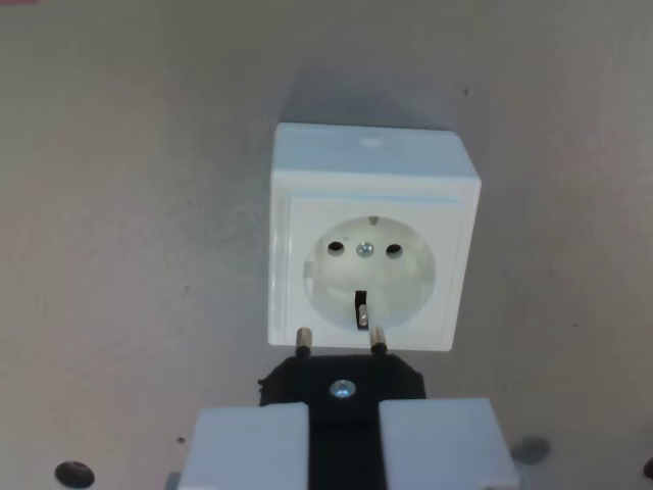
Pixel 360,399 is 12 cm above the table.
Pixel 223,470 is 14 cm above the table.
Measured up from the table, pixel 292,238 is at 5 cm.
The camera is 21 cm above the table.
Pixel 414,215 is 5 cm above the table.
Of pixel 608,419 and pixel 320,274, pixel 608,419 is lower.
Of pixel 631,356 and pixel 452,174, pixel 631,356 is lower.
